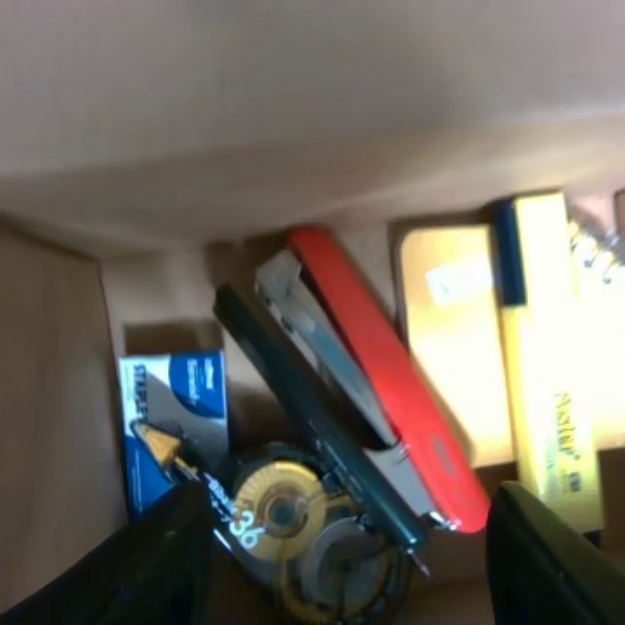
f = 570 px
how much further does the gripper need to advance to be level with the yellow highlighter at (540, 339)
3.2 inches

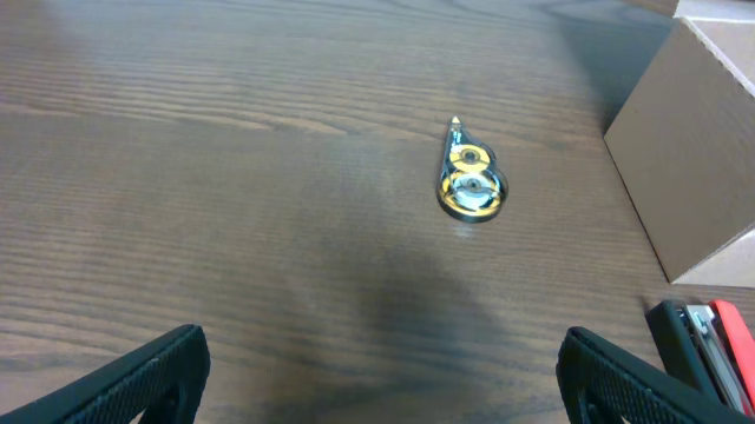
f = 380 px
how much further does the gripper need to advance to be level with the box at (680, 136)
6.0 inches

